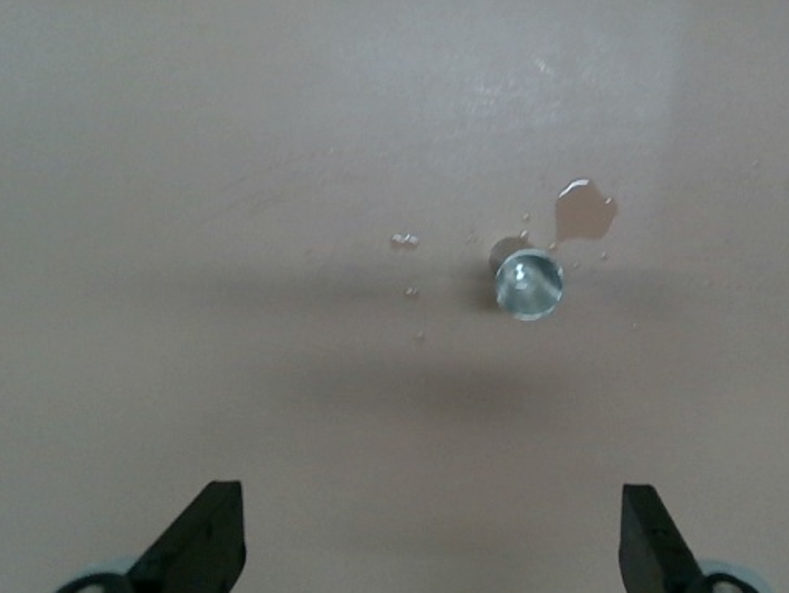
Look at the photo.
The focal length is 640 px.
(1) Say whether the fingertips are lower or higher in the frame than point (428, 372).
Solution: lower
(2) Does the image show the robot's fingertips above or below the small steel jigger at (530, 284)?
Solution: below
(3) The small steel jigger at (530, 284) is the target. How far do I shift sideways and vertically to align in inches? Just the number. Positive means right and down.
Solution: 1.9, -0.6
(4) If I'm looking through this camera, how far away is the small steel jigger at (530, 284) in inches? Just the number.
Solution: 17.5
